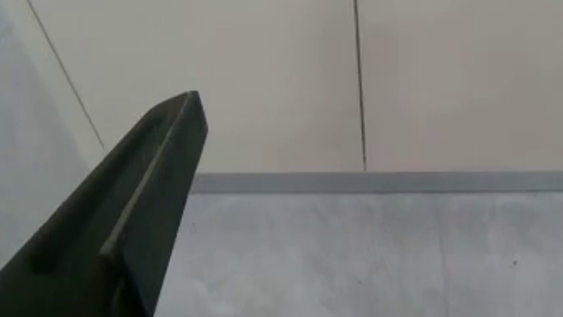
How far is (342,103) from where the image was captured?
745 millimetres

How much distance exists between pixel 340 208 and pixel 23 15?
0.542m

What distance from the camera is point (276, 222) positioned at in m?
0.932

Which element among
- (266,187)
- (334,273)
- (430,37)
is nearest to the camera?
(430,37)

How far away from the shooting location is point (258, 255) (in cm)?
89.6

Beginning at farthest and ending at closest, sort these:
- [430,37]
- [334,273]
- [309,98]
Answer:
1. [334,273]
2. [309,98]
3. [430,37]

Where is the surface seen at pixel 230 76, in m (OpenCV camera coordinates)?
(-0.066, -0.111, 0.738)

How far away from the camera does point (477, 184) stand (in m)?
0.898

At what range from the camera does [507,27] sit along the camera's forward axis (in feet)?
2.044

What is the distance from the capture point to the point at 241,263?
889mm

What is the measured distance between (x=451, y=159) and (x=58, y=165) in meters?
0.578

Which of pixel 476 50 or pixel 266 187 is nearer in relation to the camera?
pixel 476 50

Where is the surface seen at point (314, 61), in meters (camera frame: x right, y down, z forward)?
(0.045, -0.127, 0.703)

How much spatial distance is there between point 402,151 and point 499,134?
0.479 ft

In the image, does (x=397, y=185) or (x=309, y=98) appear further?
(x=397, y=185)

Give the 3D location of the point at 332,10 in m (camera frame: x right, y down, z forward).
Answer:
(0.063, -0.180, 0.644)

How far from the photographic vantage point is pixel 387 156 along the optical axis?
810mm

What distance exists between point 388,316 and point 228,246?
286 mm

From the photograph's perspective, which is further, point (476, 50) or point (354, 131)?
point (354, 131)

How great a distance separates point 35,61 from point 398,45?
0.481m

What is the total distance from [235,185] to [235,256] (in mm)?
134

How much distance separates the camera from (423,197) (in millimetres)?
920

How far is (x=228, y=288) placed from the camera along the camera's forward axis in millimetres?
864
